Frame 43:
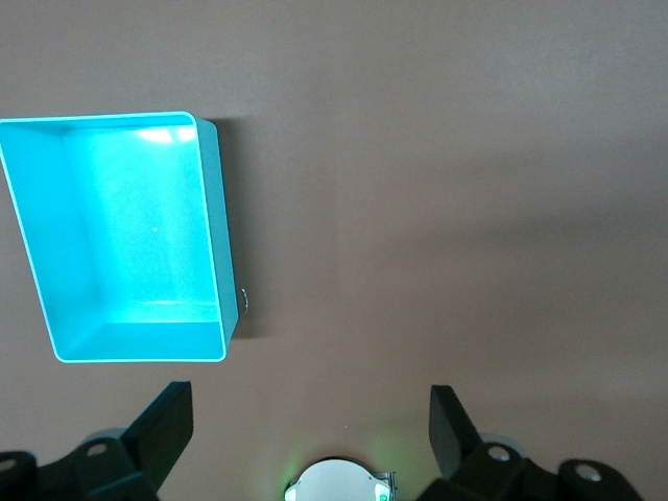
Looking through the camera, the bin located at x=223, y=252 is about 57.7 cm away.
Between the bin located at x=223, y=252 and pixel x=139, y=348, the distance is 18.2 cm.
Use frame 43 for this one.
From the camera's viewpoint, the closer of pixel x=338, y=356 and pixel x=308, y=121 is pixel x=308, y=121.
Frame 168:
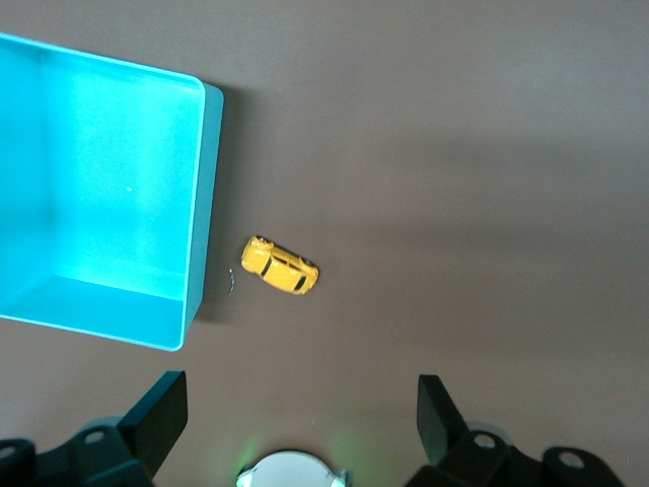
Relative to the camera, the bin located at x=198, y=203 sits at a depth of 45.2 cm.
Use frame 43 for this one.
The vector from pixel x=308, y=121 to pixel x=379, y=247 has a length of 20.5 cm.
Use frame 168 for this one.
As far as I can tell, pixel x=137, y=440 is 11.4 cm from the camera.
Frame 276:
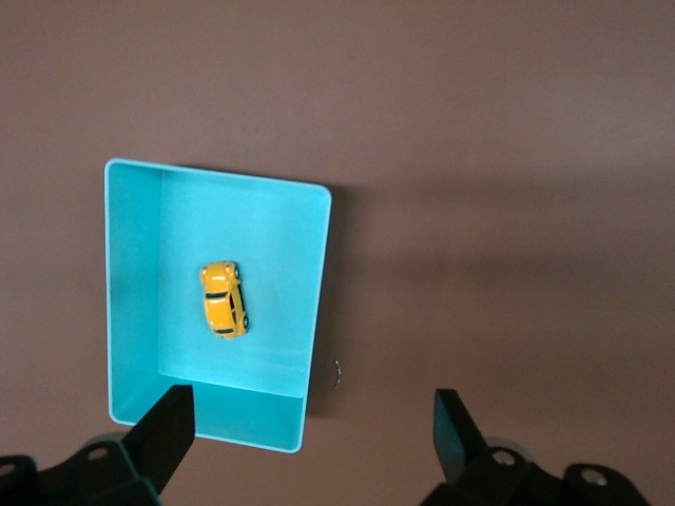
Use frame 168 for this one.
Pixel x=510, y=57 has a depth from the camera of 45.4 cm.
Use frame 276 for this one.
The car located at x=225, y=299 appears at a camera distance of 51.7 cm.
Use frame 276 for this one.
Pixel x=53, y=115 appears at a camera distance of 51.9 cm.
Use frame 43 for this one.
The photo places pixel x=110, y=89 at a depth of 54.8 cm.
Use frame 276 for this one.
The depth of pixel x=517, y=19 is 45.5 cm.
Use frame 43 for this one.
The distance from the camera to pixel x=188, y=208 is 59.0 cm.
